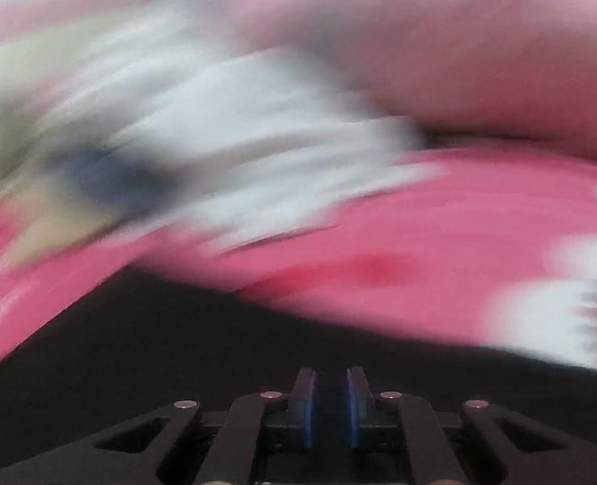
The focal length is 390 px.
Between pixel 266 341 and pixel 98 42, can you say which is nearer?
pixel 266 341

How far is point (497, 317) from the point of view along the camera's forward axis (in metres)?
0.228

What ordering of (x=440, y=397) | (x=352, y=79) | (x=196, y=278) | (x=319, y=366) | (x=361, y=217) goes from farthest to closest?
(x=352, y=79) → (x=361, y=217) → (x=196, y=278) → (x=319, y=366) → (x=440, y=397)

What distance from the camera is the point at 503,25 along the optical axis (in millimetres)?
344

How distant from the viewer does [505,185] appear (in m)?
0.376

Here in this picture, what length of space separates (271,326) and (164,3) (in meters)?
0.608

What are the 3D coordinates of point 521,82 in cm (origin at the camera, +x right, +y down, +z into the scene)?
(24.9, -19.2, 37.7)

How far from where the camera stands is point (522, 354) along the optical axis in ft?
0.640

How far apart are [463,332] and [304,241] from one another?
0.169 m

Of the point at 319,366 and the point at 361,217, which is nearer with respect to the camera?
the point at 319,366

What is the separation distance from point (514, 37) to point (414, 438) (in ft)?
1.433

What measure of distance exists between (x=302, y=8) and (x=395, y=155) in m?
0.237

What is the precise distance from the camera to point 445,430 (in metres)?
0.078

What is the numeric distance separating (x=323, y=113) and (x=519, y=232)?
0.290 metres

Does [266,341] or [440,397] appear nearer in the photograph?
[440,397]

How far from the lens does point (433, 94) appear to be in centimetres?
45.1

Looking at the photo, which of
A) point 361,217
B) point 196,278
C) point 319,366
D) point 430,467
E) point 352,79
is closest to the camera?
point 430,467

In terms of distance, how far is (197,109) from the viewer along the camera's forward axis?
436mm

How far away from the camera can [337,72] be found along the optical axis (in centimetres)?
49.6

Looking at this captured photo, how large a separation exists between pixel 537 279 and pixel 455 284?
0.208 feet

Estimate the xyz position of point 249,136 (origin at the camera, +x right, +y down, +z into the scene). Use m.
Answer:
(-0.054, -0.117, 0.421)

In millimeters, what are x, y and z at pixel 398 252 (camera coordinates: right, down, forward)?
(80, 7, 313)

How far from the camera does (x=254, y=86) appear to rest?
48.1cm
